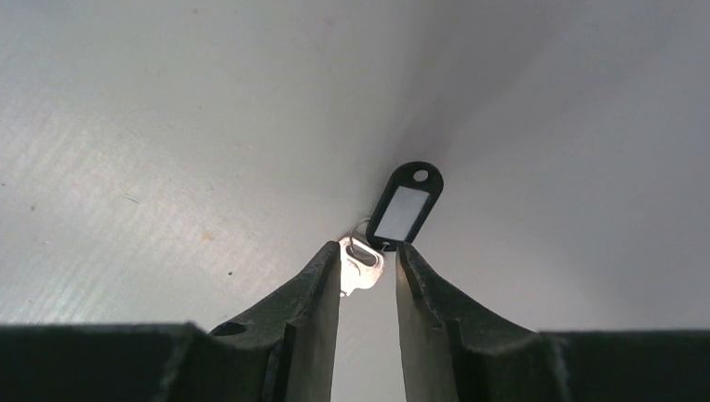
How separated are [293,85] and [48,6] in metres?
0.079

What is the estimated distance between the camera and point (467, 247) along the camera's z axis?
7.40 inches

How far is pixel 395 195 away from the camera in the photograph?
169 mm

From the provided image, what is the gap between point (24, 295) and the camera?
0.541 ft

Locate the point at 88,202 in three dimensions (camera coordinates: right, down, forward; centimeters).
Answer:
(-10.1, 0.1, 15.5)

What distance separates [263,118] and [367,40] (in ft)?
0.158

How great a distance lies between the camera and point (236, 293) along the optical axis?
7.04 inches

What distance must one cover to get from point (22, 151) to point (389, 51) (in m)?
0.136

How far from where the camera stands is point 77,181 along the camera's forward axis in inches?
5.96

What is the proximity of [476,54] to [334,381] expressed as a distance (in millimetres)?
170

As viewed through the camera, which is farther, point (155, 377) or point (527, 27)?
point (527, 27)

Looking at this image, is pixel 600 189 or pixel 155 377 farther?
pixel 600 189

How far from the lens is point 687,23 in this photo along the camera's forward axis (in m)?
0.162

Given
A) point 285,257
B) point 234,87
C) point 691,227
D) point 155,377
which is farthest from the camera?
point 691,227

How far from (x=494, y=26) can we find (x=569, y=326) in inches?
6.56

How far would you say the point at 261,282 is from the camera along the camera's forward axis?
0.179 meters

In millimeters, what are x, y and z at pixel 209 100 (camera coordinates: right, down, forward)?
(-53, -37, 147)

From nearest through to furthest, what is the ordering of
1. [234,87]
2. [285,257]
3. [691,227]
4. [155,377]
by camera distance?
[155,377], [234,87], [285,257], [691,227]

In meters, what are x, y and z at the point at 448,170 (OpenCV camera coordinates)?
(0.041, -0.013, 0.172)

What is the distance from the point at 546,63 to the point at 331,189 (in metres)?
0.102

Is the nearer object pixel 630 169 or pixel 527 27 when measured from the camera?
pixel 527 27

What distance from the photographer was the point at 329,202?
0.169m

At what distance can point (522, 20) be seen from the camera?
152mm
